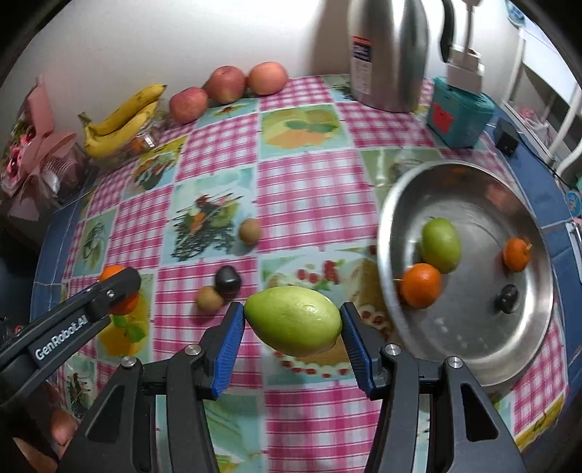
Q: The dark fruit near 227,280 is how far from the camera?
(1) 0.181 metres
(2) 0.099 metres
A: (1) 0.181 metres
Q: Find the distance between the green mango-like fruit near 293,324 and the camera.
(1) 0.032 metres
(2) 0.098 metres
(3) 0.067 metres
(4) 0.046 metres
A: (2) 0.098 metres
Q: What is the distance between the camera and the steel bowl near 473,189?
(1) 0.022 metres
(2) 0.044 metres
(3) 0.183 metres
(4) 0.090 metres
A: (3) 0.183 metres
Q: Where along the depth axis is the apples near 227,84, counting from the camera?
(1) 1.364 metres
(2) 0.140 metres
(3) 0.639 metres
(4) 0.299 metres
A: (4) 0.299 metres
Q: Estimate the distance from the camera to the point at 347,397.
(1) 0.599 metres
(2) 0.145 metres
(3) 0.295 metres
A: (2) 0.145 metres
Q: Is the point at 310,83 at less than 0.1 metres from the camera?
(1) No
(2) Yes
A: (1) No
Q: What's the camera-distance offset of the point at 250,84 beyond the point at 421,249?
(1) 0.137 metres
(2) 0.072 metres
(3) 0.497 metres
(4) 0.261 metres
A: (1) 0.137 metres
